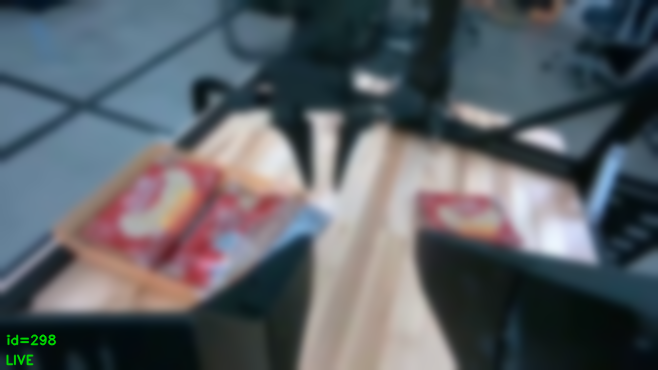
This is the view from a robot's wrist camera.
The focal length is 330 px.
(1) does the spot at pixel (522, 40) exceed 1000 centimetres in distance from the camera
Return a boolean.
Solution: False
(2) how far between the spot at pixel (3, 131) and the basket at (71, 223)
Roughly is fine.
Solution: roughly 176 centimetres
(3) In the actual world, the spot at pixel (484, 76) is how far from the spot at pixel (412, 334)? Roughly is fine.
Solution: My estimate is 347 centimetres.
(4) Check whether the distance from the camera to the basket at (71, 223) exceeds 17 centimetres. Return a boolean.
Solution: True
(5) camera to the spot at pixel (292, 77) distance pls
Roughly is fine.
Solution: Estimated at 29 centimetres.
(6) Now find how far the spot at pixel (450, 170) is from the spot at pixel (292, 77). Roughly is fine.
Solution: Just about 50 centimetres.
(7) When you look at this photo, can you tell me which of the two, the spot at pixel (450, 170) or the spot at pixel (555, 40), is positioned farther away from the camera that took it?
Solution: That would be the spot at pixel (555, 40).
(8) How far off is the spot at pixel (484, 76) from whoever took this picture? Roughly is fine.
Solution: I'd say 332 centimetres.
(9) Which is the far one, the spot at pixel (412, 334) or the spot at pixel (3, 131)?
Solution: Farther: the spot at pixel (3, 131)
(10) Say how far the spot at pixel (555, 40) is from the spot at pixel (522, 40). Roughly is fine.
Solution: Best guess: 57 centimetres.
